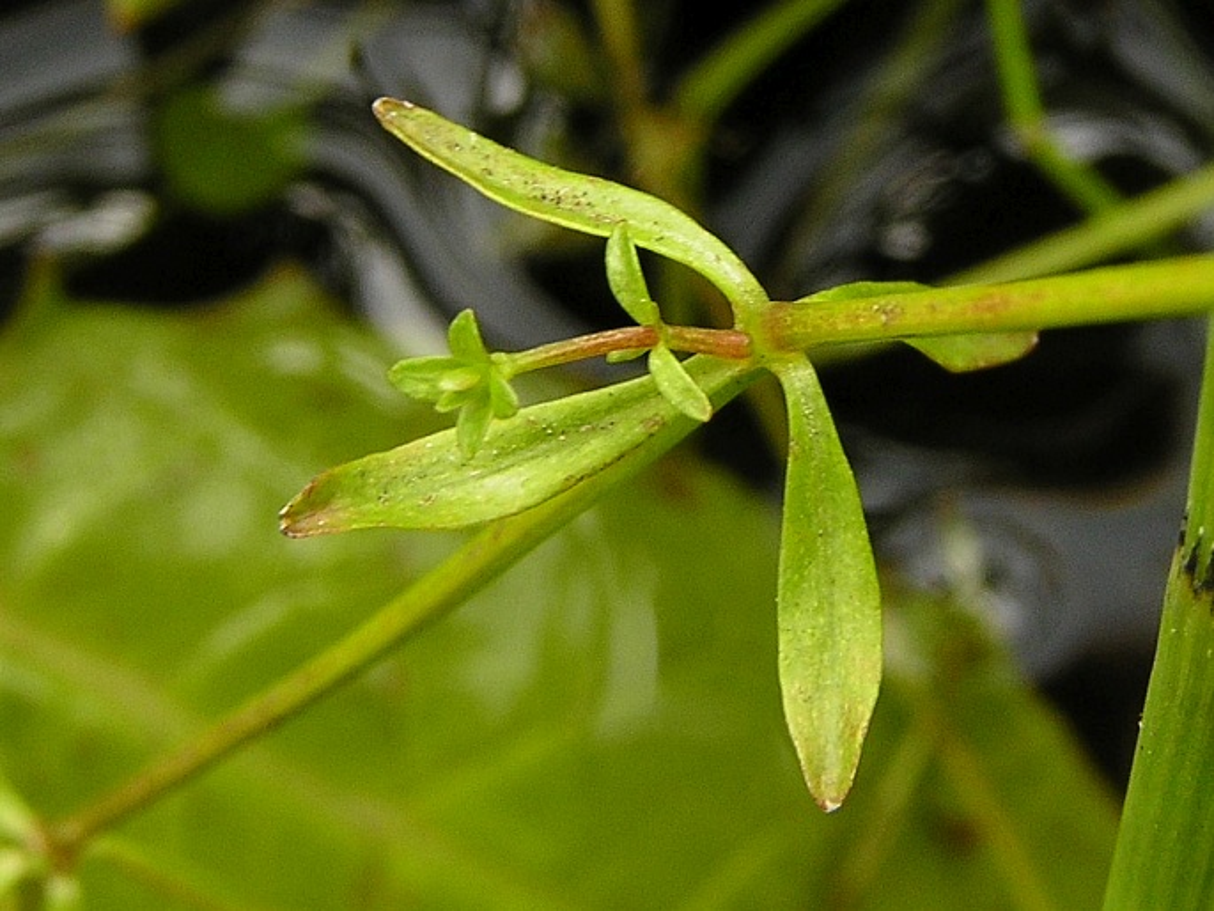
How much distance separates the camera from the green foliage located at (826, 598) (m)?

0.067 m

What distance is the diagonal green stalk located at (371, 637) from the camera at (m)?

0.074 m

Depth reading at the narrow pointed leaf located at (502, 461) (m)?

0.066 m

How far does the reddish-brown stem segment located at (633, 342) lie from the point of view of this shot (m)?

0.064 m

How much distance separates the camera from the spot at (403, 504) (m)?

0.066 m

